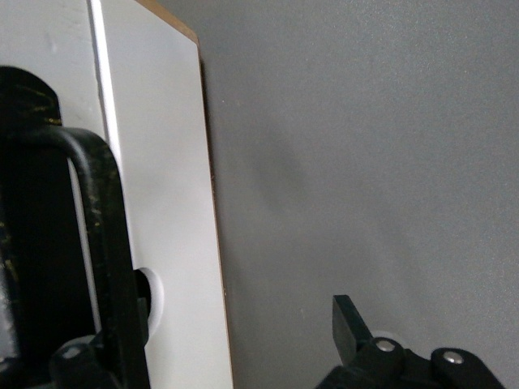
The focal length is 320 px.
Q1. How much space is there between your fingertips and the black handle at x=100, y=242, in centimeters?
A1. 8.8 centimeters

